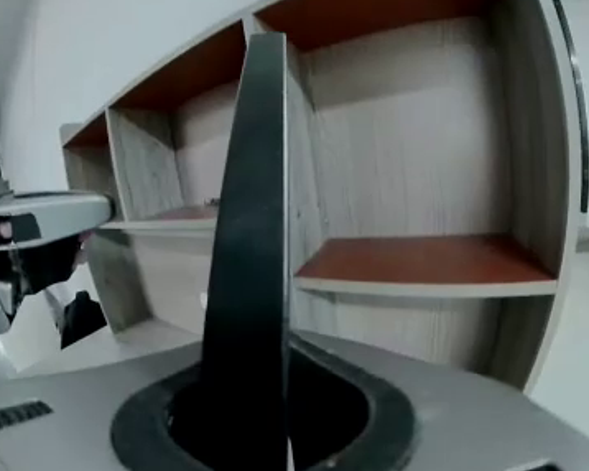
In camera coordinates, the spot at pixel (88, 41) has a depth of 500 mm.
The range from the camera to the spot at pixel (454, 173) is 278 mm.
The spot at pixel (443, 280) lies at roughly 209 mm from the camera.
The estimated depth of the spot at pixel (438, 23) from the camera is 221 mm.
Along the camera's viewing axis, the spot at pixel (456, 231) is 299 mm out.
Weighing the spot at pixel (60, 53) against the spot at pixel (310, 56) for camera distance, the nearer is the spot at pixel (310, 56).
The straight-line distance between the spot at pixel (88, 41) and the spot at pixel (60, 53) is 348 mm.
